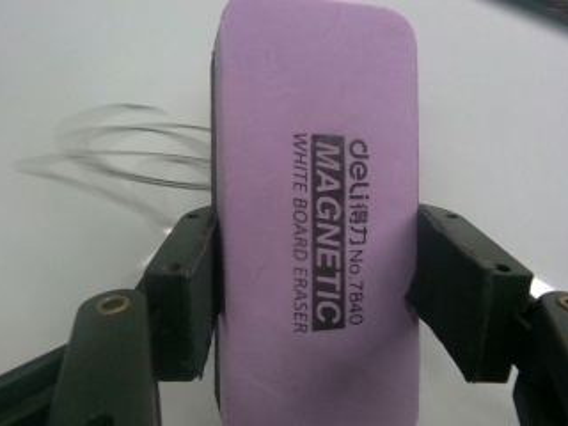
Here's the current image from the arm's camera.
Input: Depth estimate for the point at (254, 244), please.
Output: 8.4 centimetres.
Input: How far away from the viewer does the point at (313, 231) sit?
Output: 8.6 centimetres.
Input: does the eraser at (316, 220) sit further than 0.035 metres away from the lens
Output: Yep.
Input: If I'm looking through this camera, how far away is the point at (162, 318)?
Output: 6.8 centimetres.
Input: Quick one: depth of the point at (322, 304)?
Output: 8.7 centimetres.
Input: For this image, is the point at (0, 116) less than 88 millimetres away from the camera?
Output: Nope.
